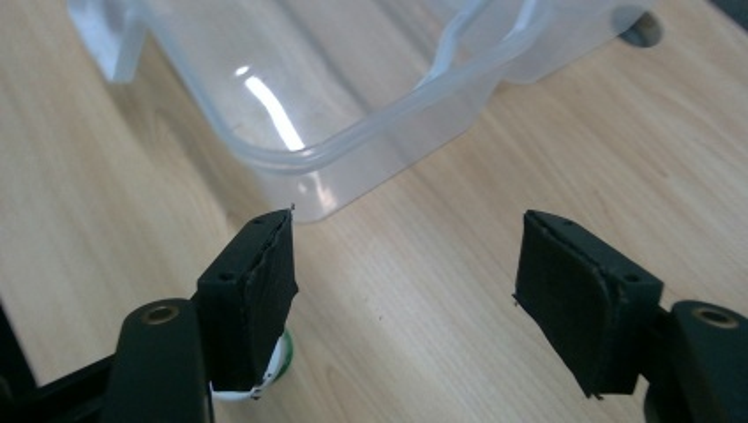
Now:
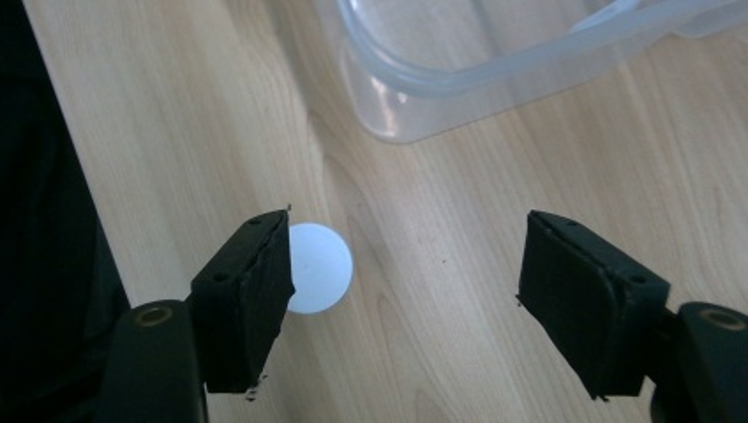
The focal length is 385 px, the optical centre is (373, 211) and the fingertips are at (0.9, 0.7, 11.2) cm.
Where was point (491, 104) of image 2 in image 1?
[383, 167]
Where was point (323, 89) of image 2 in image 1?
[237, 191]
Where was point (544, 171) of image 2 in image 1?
[448, 214]
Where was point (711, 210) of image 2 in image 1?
[599, 211]
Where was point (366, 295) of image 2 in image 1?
[314, 371]
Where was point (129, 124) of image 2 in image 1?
[57, 264]
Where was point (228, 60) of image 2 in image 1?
[146, 187]
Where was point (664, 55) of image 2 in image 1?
[515, 99]
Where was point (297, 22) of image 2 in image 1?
[203, 141]
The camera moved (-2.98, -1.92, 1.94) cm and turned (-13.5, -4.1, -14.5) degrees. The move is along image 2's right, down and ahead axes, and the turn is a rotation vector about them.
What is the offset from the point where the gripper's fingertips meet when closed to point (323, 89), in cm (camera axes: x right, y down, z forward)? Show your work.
Match in image 1: (237, 191)
Lens distortion: small
Corrected for the turn = (237, 191) rotated by (13.5, 4.1, 14.5) degrees = (282, 68)
Parallax in x = 282 - 323 = -41 px
Pixels from centre = 282 - 373 = -91 px
Depth = (focal length * move right - pixels from centre * move ahead) / parallax = (385 * (-2.98) - (-91) * 1.94) / (-41) = (-1147.3 - (-176.54)) / (-41) = -970.76 / (-41) = 23.7 cm
Right of the camera = (x - centre x) * depth / focal length = (323 - 373) * 23.7 / 385 = -3.1 cm
Down from the camera = (y - centre y) * depth / focal length = (89 - 211) * 23.7 / 385 = -7.5 cm
Offset = (right, down, depth) - fingertips = (-3.1, -7.5, 23.7) - (0.9, 0.7, 11.2) = (-4.0, -8.2, 12.5) cm
If I closed now, would that point be between the fingertips? no
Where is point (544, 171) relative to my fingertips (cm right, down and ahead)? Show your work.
Match in image 1: (448, 214)
Lens distortion: small
Corrected for the turn = (448, 214) rotated by (13.5, 4.1, 14.5) degrees = (487, 145)
Parallax in x = 487 - 544 = -57 px
Pixels from centre = 487 - 373 = 114 px
Depth = (focal length * move right - pixels from centre * move ahead) / parallax = (385 * (-2.98) - 114 * 1.94) / (-57) = (-1147.3 - 221.16) / (-57) = -1368.46 / (-57) = 24.0 cm
Right of the camera = (x - centre x) * depth / focal length = (544 - 373) * 24.0 / 385 = 10.7 cm
Down from the camera = (y - centre y) * depth / focal length = (171 - 211) * 24.0 / 385 = -2.5 cm
Offset = (right, down, depth) - fingertips = (10.7, -2.5, 24.0) - (0.9, 0.7, 11.2) = (9.8, -3.2, 12.8) cm
If I closed now, would that point be between the fingertips? no
